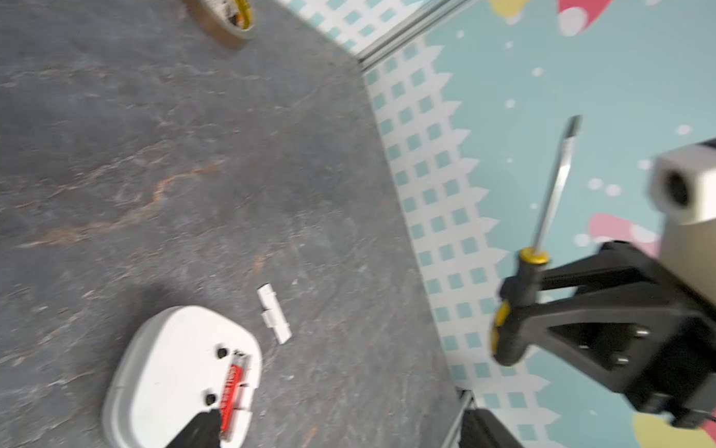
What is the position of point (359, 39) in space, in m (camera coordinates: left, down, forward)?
(0.001, -0.382, 0.783)

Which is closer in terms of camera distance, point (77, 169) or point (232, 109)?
point (77, 169)

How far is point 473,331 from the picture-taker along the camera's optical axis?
0.74m

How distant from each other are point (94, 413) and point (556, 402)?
2.449ft

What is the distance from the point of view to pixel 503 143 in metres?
0.71

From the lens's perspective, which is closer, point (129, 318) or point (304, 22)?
point (129, 318)

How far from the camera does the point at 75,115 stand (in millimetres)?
241

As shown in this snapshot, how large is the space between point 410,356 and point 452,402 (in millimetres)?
174

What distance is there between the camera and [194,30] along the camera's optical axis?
373 mm

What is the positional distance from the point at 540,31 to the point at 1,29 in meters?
0.76

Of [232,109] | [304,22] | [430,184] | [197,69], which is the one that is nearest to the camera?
[197,69]

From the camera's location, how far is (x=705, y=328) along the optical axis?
208mm

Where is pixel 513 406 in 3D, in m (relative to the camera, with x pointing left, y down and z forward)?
(-0.310, 0.345, 0.707)

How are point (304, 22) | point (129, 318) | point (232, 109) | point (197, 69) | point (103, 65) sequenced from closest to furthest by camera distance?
point (129, 318) < point (103, 65) < point (197, 69) < point (232, 109) < point (304, 22)

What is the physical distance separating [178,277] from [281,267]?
12.1 centimetres

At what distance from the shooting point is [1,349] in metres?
0.17

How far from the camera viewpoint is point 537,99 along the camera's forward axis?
68.0 centimetres

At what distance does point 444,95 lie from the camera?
0.76 metres

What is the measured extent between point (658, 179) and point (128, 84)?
0.39 metres

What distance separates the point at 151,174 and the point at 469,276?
0.63 meters

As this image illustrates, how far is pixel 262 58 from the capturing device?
1.529 ft

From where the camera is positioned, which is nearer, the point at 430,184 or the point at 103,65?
the point at 103,65

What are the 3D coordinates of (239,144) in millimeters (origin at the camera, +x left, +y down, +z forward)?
(132, -82, 377)
